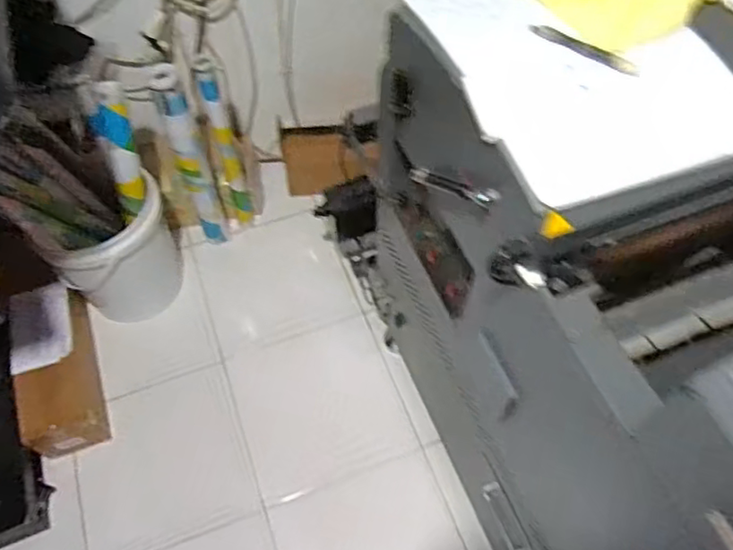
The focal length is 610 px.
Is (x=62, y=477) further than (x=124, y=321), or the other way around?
(x=124, y=321)

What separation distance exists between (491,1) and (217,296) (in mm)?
1279

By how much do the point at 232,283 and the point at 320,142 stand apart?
19.68 inches

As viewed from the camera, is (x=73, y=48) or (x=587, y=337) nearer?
(x=587, y=337)

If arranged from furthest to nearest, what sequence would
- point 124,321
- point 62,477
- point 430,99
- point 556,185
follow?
point 124,321 → point 62,477 → point 430,99 → point 556,185

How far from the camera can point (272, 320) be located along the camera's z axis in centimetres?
184.0

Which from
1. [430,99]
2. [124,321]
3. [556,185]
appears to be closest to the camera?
[556,185]

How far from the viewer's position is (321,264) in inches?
72.50

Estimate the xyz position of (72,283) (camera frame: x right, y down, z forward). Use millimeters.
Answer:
(-712, 21, 1466)

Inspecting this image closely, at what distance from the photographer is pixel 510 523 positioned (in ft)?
3.591

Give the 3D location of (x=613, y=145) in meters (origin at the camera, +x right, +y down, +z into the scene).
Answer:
(0.271, -0.142, 0.664)

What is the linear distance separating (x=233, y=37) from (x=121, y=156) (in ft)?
1.560

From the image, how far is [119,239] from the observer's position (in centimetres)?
142.8

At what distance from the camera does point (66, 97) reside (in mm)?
1437

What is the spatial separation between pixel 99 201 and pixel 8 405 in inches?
22.10

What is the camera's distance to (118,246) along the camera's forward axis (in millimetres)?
1423

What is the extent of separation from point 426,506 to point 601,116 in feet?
4.818

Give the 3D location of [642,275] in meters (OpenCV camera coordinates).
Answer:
(0.491, 0.001, 1.080)

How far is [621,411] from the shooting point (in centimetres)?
61.2

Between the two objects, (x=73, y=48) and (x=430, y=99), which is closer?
(x=430, y=99)

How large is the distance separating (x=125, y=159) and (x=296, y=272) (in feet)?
2.001

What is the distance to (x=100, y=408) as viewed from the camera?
4.870 feet

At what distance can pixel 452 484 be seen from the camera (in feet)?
4.671
